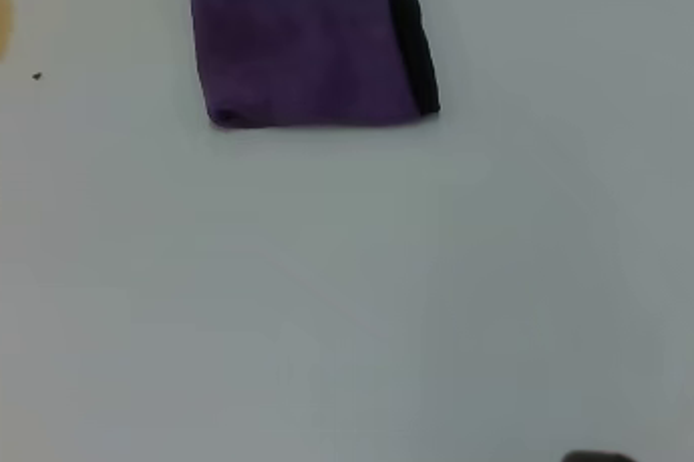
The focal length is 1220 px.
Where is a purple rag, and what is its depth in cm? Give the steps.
Location: (304, 21)
Endpoints: (193, 33), (418, 15)
Apparent span = √((418 − 193)² + (33 − 15)²) = 226 px
Actual span ≈ 11.0 cm
Distance from the camera = focal length × actual span / apparent span = 1220 × 11.0 / 226 = 59.4 cm
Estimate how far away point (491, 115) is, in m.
0.58
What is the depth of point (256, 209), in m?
0.56
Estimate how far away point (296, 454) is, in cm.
49.3
